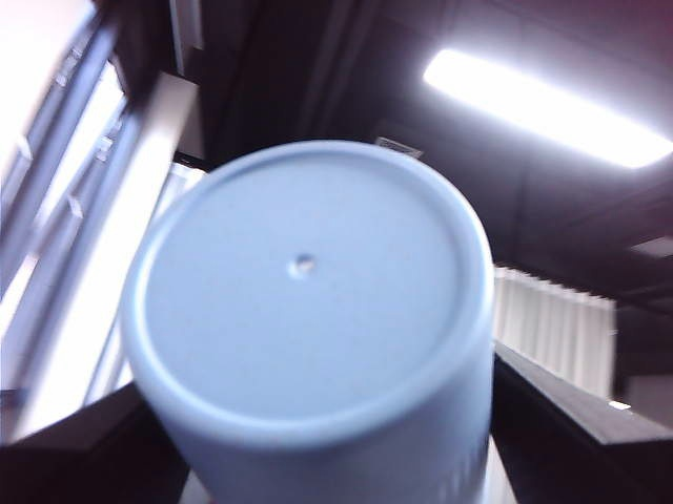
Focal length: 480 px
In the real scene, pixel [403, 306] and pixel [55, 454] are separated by 0.055 meters, point to point.
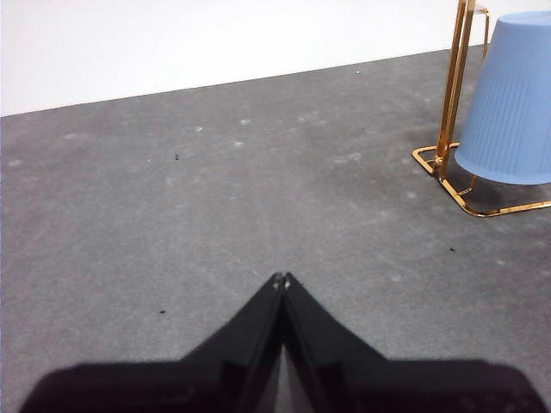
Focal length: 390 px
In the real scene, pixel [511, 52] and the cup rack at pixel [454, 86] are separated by 0.076 meters, point to point.
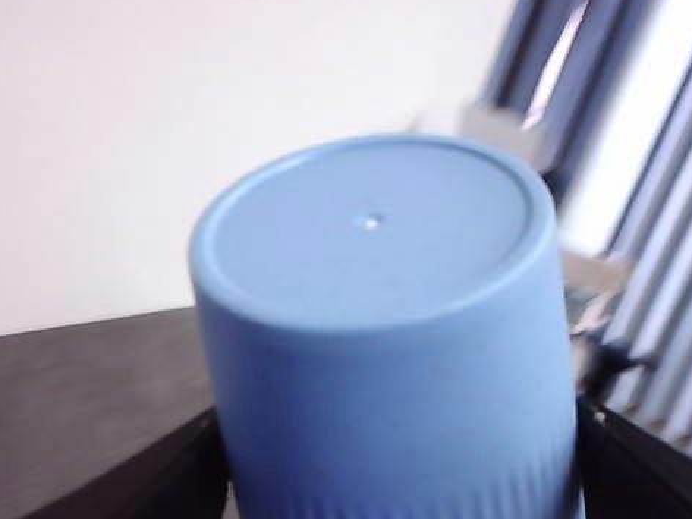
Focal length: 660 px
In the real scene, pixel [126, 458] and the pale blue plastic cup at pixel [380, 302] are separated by 0.675 meters, point to point.
